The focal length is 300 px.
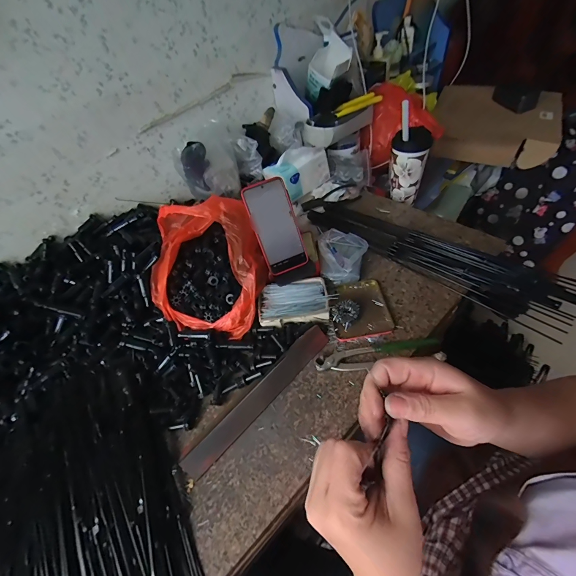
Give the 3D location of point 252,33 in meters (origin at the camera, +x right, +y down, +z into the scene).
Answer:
(-0.084, -0.610, 0.713)

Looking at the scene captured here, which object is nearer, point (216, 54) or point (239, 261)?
point (239, 261)

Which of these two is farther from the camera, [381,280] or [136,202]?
[136,202]

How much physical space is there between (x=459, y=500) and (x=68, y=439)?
59.1 cm

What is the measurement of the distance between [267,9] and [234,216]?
1.803 feet

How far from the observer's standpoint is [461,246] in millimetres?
594

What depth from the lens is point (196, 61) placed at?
2.142ft

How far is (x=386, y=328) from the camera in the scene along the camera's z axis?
516 mm

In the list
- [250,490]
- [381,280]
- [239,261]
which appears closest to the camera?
[250,490]

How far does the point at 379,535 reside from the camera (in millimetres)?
182

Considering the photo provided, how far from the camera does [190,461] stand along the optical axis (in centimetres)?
41.7

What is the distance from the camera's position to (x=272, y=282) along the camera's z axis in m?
0.574

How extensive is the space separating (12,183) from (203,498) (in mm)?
637

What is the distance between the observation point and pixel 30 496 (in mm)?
389

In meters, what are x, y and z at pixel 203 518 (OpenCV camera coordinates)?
(-0.109, 0.299, 0.386)

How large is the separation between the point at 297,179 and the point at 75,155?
1.517 feet

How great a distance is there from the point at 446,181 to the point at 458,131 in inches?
6.81

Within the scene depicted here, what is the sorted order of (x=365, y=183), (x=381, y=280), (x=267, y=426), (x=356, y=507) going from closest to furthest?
1. (x=356, y=507)
2. (x=267, y=426)
3. (x=381, y=280)
4. (x=365, y=183)

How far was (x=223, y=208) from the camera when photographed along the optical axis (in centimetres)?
54.7

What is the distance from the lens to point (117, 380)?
482 millimetres

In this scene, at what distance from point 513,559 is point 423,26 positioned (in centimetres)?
129.5

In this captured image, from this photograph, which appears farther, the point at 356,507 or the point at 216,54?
the point at 216,54

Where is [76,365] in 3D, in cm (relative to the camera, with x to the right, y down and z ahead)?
(-36.2, 13.3, 50.9)
